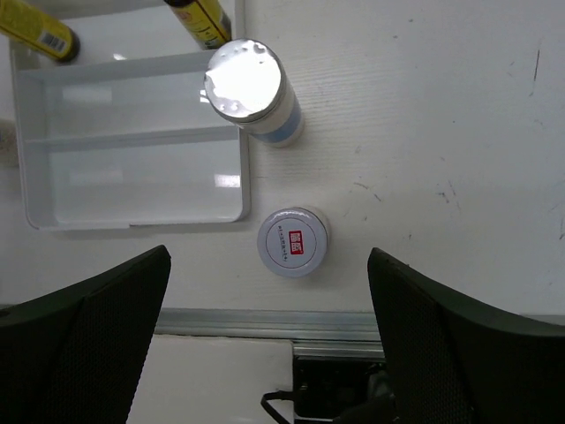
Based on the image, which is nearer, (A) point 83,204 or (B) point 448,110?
(B) point 448,110

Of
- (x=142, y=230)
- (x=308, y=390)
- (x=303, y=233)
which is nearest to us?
(x=303, y=233)

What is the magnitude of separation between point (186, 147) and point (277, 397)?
0.997 feet

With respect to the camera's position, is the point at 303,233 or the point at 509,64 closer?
the point at 303,233

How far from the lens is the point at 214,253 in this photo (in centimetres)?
41.5

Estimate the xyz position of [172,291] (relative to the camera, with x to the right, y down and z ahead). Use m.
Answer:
(-0.136, 0.091, 0.427)

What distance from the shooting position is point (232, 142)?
1.310 ft

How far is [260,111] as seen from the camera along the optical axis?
0.25 m

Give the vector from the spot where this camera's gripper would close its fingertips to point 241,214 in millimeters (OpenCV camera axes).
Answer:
(-38, -20, 226)

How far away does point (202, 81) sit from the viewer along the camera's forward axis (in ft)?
1.31

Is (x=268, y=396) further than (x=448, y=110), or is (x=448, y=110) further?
(x=268, y=396)

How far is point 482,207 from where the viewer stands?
36.1 cm

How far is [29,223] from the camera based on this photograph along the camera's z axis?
40.3 cm

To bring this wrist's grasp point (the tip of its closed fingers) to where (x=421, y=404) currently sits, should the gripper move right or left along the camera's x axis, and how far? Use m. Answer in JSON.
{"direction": "right", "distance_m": 0.044}

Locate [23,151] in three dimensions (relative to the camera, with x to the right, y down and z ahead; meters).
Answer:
(-0.305, -0.077, 0.402)

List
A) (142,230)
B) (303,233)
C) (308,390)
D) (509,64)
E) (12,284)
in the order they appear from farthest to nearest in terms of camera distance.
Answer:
(12,284), (142,230), (308,390), (509,64), (303,233)

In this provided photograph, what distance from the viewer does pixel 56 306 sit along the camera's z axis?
84 millimetres

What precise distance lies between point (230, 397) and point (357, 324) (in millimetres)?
178

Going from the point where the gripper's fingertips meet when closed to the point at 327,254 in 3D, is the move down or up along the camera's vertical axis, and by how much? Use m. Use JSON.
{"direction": "down", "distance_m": 0.026}

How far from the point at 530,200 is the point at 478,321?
1.162ft

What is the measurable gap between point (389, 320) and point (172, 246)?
349 mm

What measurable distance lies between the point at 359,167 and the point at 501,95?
0.523 ft

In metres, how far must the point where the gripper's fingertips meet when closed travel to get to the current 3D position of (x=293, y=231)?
0.15

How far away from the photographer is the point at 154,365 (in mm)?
431

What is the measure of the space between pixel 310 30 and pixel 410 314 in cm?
36.5

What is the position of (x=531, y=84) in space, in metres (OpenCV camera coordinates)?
(0.252, -0.134, 0.345)

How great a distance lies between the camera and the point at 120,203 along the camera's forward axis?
1.399 ft
